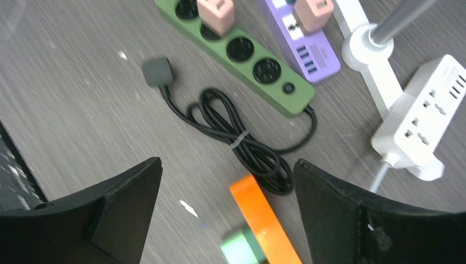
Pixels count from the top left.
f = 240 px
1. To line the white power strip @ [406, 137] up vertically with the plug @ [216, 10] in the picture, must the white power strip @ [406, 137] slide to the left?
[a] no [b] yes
[b] yes
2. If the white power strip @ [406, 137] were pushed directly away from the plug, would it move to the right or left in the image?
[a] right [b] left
[a] right
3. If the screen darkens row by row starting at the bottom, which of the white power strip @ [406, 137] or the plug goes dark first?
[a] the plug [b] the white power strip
[b] the white power strip
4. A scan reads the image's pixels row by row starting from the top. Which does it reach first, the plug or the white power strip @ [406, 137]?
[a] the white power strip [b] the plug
[b] the plug
